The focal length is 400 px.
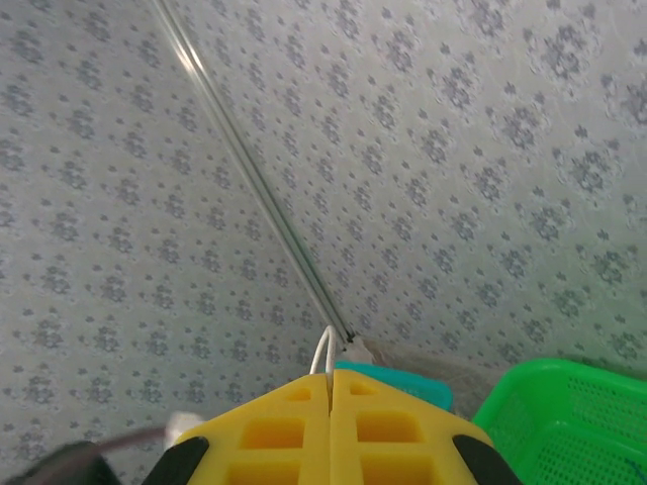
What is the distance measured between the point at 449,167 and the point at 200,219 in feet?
1.603

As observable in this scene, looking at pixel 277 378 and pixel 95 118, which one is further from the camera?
pixel 277 378

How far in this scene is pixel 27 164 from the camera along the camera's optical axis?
0.610 meters

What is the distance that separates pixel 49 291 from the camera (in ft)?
2.056

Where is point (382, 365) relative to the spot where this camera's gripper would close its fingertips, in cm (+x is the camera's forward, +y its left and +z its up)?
(76.5, -12.5, -23.1)

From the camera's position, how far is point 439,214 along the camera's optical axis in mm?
601

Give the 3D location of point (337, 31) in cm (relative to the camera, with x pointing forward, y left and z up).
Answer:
(53.4, -1.7, 28.7)

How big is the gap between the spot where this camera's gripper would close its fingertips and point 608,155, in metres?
0.447

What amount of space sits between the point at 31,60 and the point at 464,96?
65.3 centimetres

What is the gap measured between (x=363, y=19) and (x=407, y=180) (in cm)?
22.9

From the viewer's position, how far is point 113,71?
0.687 m

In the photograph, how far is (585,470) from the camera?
0.501 meters

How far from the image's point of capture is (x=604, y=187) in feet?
1.399

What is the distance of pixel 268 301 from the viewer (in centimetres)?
88.5

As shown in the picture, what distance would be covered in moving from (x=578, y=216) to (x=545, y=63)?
182 mm

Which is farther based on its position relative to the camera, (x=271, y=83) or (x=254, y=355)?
(x=254, y=355)

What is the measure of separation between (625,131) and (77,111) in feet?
2.513

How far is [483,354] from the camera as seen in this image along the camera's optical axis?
28.34 inches

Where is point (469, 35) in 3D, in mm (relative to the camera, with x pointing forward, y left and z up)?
(428, -158, 227)

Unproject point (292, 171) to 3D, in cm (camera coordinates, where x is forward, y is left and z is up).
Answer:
(78.2, 6.4, 14.2)

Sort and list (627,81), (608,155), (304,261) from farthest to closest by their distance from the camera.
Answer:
(304,261)
(608,155)
(627,81)

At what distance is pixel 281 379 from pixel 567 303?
0.614 metres

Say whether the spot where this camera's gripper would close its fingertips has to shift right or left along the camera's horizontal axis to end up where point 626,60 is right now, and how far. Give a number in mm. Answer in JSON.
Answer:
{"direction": "right", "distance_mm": 272}

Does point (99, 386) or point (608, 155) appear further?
point (99, 386)

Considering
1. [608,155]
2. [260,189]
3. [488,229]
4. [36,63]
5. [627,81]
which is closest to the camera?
[627,81]

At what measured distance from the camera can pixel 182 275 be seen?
2.505 feet

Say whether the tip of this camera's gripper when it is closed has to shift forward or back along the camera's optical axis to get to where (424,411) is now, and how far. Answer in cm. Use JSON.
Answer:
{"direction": "back", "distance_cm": 2.2}
